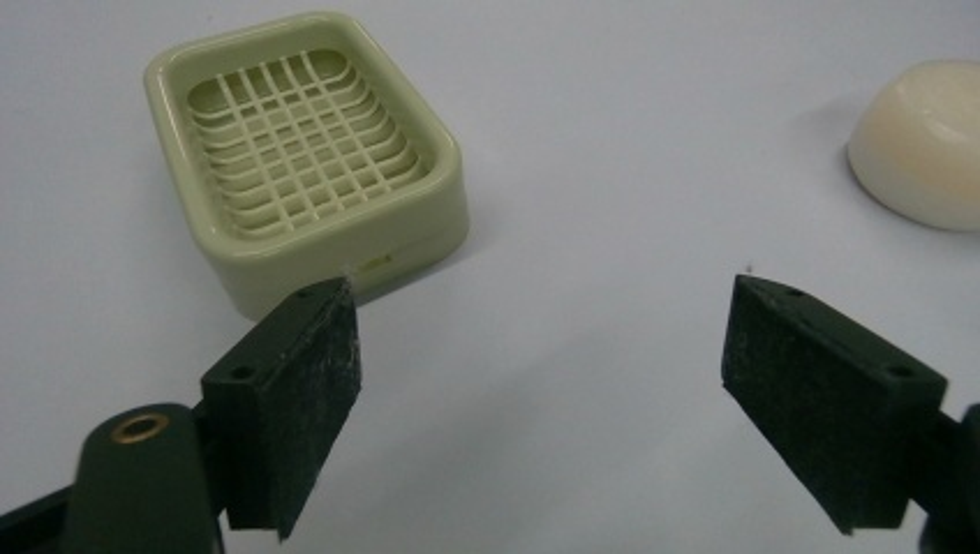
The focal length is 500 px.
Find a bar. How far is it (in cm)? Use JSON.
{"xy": [925, 144], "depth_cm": 17.3}
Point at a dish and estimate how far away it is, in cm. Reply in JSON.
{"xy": [308, 151], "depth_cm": 18.4}
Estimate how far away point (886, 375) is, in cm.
6.4
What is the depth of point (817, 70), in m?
0.250
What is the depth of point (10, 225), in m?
0.184
